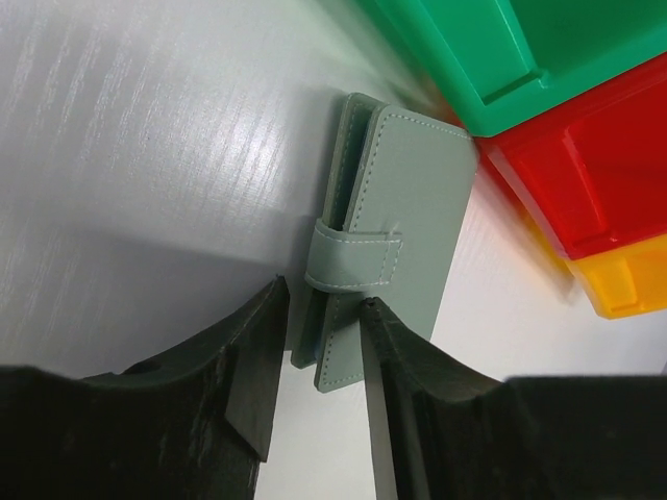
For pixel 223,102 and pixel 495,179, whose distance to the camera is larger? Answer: Checking pixel 223,102 against pixel 495,179, the farther from the camera turns out to be pixel 495,179.
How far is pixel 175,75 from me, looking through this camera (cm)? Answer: In this image, the depth of pixel 175,75 is roughly 11.0 centimeters.
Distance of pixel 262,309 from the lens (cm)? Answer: In this image, the depth of pixel 262,309 is roughly 12.4 centimeters.
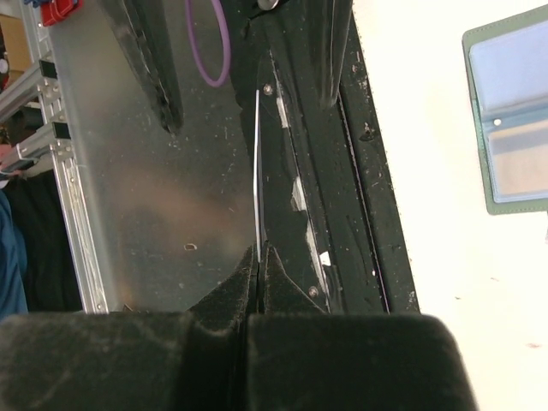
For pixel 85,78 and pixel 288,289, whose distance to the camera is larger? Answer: Checking pixel 85,78 against pixel 288,289, the farther from the camera turns out to be pixel 85,78.
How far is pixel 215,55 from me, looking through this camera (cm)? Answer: In this image, the depth of pixel 215,55 is roughly 42.5 centimeters.
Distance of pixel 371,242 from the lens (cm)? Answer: In this image, the depth of pixel 371,242 is roughly 35.1 centimeters.
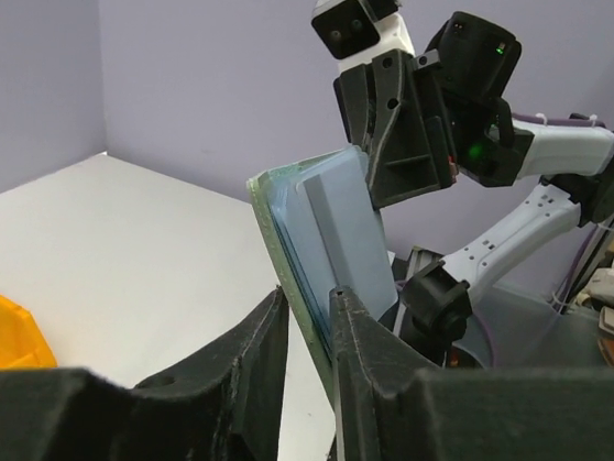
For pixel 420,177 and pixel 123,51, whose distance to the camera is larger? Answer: Checking pixel 420,177 against pixel 123,51, the farther from the camera turns out to be pixel 123,51.
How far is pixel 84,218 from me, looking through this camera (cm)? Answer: In this image, the depth of pixel 84,218 is roughly 77.6 centimeters.
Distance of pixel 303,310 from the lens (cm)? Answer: In this image, the depth of pixel 303,310 is roughly 17.8 centimeters.
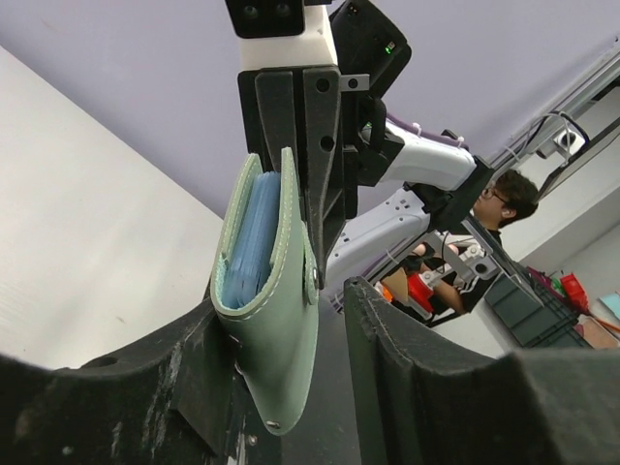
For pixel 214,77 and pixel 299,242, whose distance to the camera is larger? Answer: Checking pixel 214,77 against pixel 299,242, the farther from the camera turns out to be pixel 214,77.
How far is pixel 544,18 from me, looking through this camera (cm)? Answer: In this image, the depth of pixel 544,18 is roughly 68.3 centimeters.
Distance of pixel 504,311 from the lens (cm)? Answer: In this image, the depth of pixel 504,311 is roughly 267.1 centimeters.
